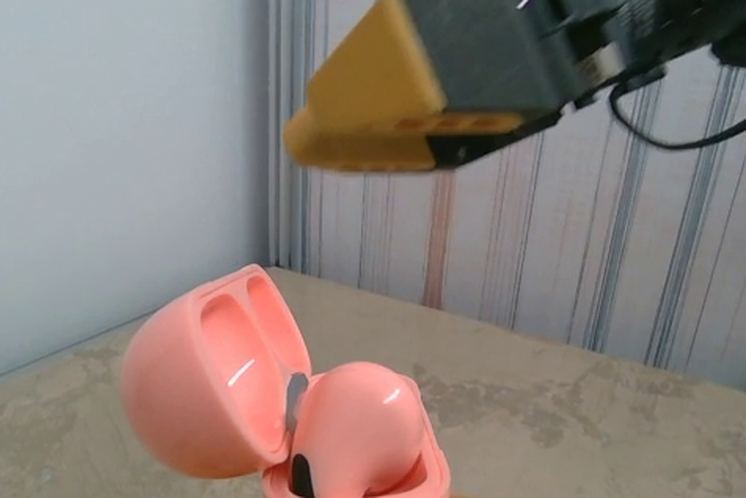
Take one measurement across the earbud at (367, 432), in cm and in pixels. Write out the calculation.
Real size: about 1.5 cm
Endpoints: (294, 432), (423, 432)
Apparent size = 423 - 294 = 129 px
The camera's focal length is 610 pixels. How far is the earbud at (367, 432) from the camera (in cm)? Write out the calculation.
Distance from the camera = focal length * real size / apparent size = 610 * 1.5 / 129 = 7.1 cm
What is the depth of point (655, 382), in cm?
63.9
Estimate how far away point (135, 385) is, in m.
0.065
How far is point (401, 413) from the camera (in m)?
0.069
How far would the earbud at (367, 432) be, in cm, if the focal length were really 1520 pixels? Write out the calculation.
Distance from the camera = focal length * real size / apparent size = 1520 * 1.5 / 129 = 17.7 cm
